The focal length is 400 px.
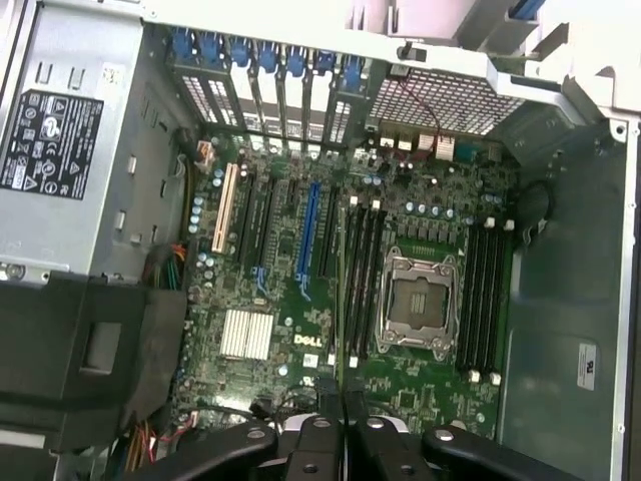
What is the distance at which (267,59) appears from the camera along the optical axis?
275 mm

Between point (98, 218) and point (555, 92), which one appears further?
point (555, 92)

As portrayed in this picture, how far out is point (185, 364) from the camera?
1.208ft

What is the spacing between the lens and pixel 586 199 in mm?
295

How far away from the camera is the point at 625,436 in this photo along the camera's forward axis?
0.233m

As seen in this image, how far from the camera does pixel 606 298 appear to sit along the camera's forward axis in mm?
258

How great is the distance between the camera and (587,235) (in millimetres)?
288

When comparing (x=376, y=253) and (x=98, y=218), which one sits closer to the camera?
(x=98, y=218)

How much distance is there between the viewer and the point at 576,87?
265 millimetres

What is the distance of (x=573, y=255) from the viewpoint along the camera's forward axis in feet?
0.999

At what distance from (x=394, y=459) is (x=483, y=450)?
0.83 inches

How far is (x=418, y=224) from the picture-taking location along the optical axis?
15.56 inches

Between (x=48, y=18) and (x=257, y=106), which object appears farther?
(x=257, y=106)

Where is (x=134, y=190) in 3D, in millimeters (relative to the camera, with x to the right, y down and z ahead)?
(-130, -38, 275)

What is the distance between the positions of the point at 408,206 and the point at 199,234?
0.672ft

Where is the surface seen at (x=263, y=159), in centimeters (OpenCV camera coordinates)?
(-5.6, -8.5, 39.6)

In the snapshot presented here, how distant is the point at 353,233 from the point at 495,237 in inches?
5.64

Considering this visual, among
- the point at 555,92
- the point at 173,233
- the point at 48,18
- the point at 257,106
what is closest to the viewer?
the point at 48,18

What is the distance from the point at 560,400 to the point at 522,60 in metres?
0.290

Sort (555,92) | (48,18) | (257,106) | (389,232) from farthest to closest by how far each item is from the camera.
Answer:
(389,232) → (257,106) → (555,92) → (48,18)

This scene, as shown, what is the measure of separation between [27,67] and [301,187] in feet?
0.752

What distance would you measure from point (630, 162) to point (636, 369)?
0.430ft

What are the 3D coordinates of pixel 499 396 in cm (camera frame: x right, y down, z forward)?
(17.4, 14.7, 37.9)
